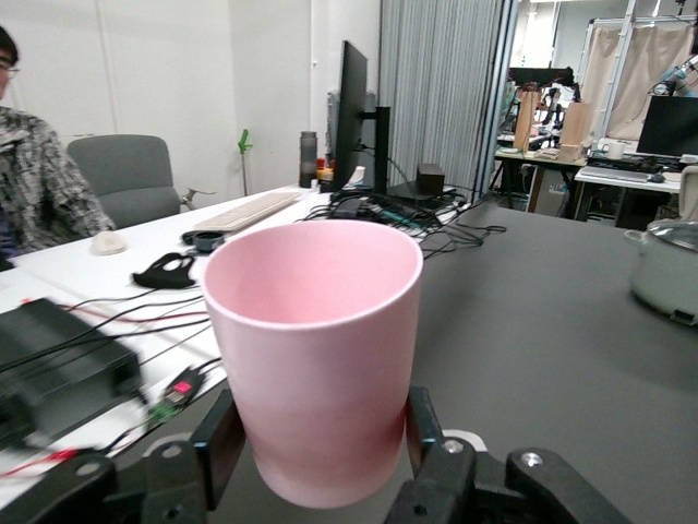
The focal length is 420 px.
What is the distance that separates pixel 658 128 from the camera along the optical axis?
236.3 cm

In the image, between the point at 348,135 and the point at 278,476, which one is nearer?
the point at 278,476

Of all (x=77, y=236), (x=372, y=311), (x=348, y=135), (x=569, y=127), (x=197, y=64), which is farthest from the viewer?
(x=569, y=127)

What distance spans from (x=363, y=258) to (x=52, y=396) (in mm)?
465

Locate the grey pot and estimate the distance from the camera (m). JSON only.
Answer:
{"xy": [665, 269], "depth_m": 0.753}

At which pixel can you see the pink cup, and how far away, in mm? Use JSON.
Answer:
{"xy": [317, 360], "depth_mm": 101}

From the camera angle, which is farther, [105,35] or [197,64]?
[197,64]

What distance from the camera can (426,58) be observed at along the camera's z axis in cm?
247.7

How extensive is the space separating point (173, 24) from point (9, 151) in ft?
4.34

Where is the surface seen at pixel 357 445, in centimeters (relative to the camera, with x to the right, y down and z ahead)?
(0.1, 5.1, 12.1)

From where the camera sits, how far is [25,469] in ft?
1.39

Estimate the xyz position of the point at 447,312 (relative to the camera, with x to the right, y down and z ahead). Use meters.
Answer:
(0.169, 0.082, 0.753)

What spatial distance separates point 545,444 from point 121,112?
229.2 centimetres

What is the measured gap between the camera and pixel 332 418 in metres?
0.11

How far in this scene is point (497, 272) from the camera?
934mm

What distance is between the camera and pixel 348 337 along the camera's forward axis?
0.328 feet

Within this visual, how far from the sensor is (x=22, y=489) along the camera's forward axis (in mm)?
404

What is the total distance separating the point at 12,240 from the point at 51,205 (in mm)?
156

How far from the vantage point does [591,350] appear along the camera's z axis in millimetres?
661
